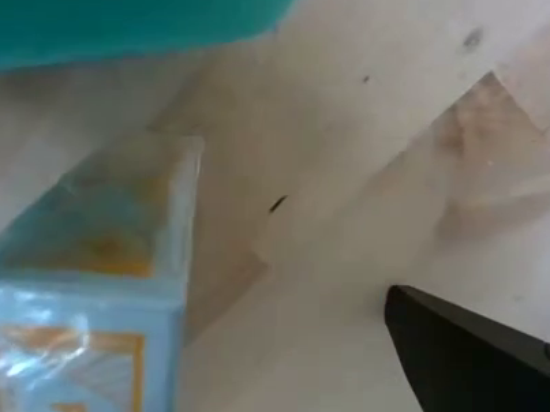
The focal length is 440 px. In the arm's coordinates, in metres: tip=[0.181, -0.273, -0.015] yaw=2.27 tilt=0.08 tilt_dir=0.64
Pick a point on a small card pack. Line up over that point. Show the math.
Small card pack: at (67, 332)
Spot straight below the gripper: (254, 303)
Error right in the picture ≈ -0.025 m
Error up in the picture ≈ 0.033 m (measured parallel to the ground, though from here the point appears below the landing spot)
Picture right, in the arm's axes = (cos(yaw), sin(yaw)) = (cos(2.27), sin(2.27)) = (-0.644, 0.765)
Picture up, in the arm's axes = (-sin(yaw), cos(yaw)) = (-0.765, -0.644)
Move = error right × picture right + error up × picture up = -0.025 × (-0.644, 0.765) + 0.033 × (-0.765, -0.644) = (-0.009, -0.040) m
Target = tip + move = (0.181, -0.273) + (-0.009, -0.040) = (0.172, -0.313) m
Distance to move = √((-0.009)² + (-0.040)²) = 0.041 m
Lined up to begin with (within 0.02 m)? 0.041 ≥ 0.02, so no
